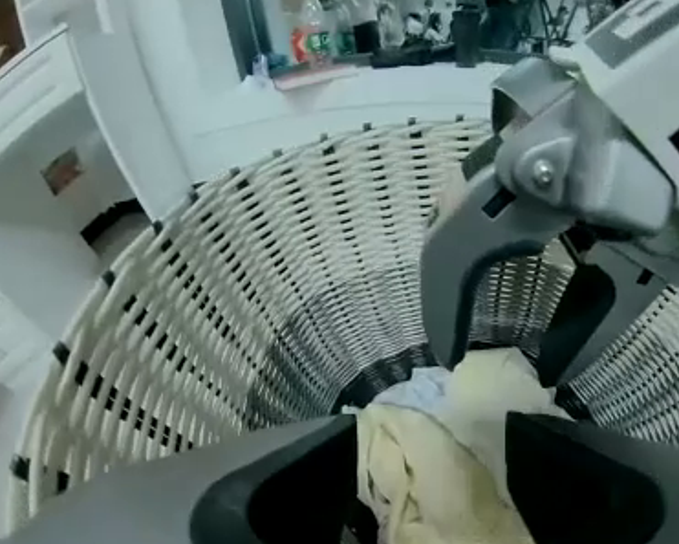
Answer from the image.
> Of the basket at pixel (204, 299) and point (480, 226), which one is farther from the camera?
basket at pixel (204, 299)
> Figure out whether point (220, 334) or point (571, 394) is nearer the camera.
point (220, 334)
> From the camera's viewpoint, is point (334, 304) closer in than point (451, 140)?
no
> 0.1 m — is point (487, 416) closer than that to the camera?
no
